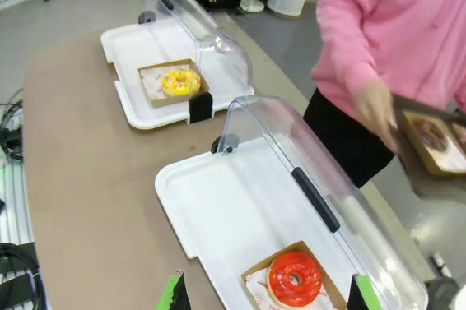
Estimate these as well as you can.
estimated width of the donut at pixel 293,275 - 0.088m
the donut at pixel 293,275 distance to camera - 0.476m
